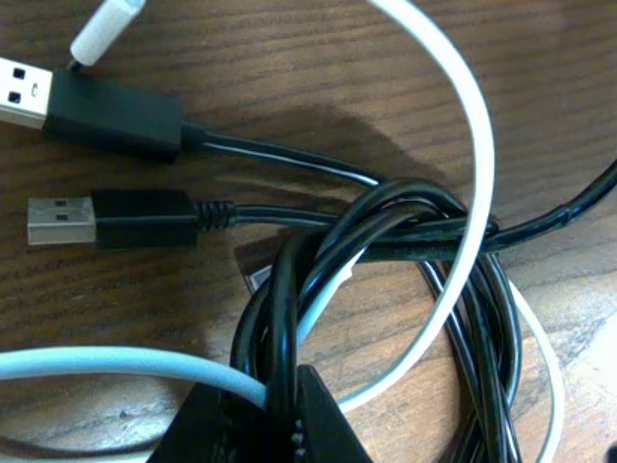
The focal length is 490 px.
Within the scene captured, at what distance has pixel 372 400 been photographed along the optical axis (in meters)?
0.137

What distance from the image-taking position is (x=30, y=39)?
9.6 cm

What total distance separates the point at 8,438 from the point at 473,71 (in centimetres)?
15.4

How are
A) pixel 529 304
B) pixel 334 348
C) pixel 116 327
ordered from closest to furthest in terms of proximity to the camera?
pixel 116 327, pixel 334 348, pixel 529 304

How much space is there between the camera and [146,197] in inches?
4.10

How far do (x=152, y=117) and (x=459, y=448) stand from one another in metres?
0.123

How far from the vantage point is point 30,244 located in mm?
97

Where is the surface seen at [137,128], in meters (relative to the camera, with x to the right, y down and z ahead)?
(-0.036, -0.022, 0.100)

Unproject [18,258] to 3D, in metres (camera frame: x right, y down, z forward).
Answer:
(-0.061, 0.006, 0.097)

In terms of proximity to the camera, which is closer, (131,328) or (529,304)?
(131,328)

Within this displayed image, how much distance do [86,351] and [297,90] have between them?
3.14 inches

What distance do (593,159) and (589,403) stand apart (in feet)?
0.273

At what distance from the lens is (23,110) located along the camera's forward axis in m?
0.090

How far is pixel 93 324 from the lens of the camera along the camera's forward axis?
0.104m

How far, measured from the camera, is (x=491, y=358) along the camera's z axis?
13.9cm

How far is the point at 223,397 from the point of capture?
79 millimetres

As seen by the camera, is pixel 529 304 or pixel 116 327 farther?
pixel 529 304

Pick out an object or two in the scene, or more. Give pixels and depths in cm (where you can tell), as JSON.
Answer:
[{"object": "white cord", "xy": [482, 150]}, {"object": "white plug", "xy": [119, 20], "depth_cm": 9.8}, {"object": "black cord", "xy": [283, 297]}]
